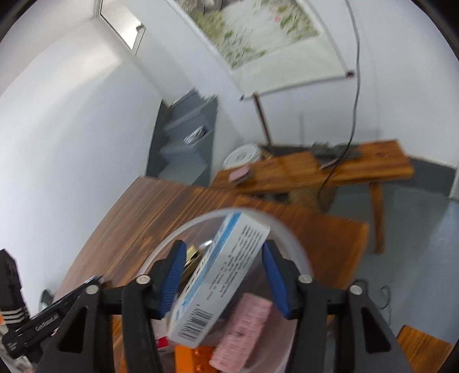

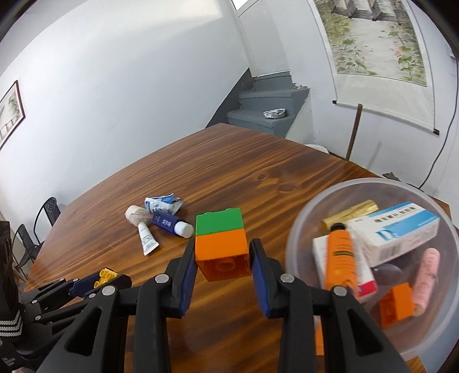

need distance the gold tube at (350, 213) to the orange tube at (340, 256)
About 88 mm

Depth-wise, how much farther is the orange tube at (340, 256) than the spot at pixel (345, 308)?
About 64 mm

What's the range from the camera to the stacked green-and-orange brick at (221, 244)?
About 103 mm

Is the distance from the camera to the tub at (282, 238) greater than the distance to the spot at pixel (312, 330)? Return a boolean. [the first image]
True

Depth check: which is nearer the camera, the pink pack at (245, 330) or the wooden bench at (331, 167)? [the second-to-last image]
The pink pack

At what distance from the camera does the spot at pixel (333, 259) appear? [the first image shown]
About 134 mm

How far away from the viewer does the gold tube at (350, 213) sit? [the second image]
About 178 mm

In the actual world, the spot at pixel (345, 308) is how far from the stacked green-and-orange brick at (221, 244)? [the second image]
About 76 mm

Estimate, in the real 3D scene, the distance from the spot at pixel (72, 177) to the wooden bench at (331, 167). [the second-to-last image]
About 2171 mm

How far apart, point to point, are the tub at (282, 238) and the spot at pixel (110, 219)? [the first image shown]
About 763 mm

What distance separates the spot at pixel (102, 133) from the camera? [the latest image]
About 1513 mm

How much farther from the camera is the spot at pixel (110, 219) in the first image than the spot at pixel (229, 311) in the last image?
509 mm

